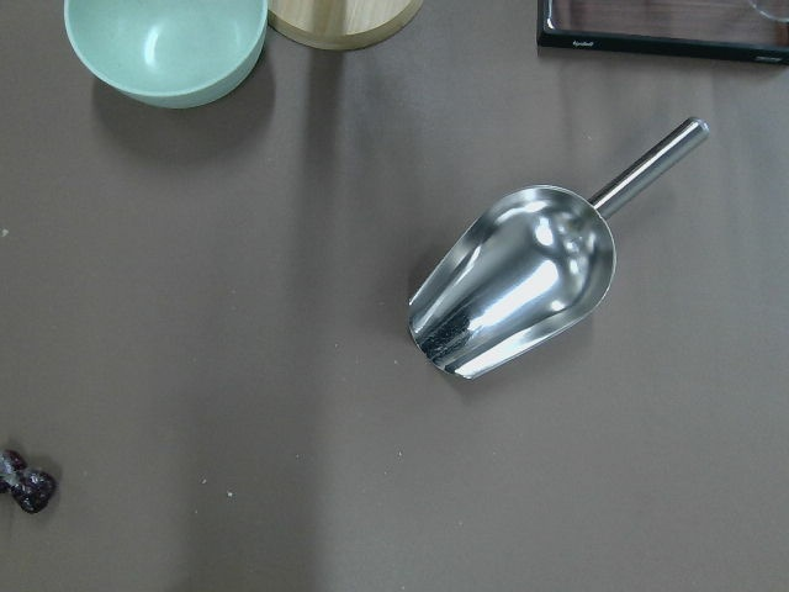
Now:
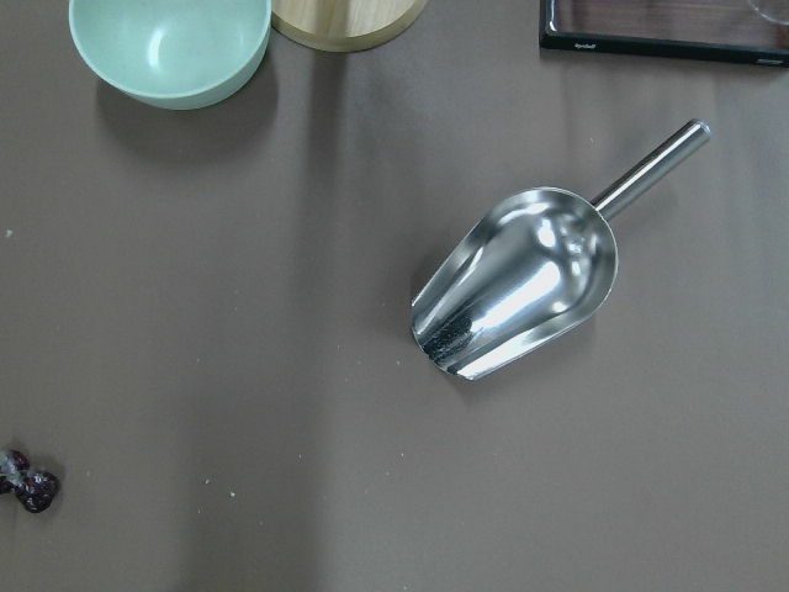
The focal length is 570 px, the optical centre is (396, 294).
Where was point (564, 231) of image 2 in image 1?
[561, 229]
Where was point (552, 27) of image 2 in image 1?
[550, 25]
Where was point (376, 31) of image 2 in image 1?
[373, 29]
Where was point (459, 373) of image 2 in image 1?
[457, 371]
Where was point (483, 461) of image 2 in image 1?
[481, 460]
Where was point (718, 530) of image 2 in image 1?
[716, 529]
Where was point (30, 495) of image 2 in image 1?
[26, 495]
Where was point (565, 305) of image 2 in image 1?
[563, 303]
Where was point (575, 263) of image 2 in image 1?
[572, 261]
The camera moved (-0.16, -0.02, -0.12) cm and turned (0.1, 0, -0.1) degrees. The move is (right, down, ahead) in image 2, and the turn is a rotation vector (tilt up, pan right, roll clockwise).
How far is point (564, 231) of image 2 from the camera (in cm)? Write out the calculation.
Match in image 1: (561, 229)
Lens distortion: small
With the camera's turn undone = (561, 229) rotated by (-0.1, 0, 0.1) degrees = (561, 230)
Disparity in x = 561 - 564 = -3 px, too small to triangulate
Depth ≈ 39.3 cm
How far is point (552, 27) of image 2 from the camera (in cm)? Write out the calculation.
Match in image 1: (550, 25)
Lens distortion: small
With the camera's turn undone = (550, 25) rotated by (-0.1, 0, 0.1) degrees = (550, 26)
Disparity in x = 550 - 552 = -2 px, too small to triangulate
Depth ≈ 43.7 cm
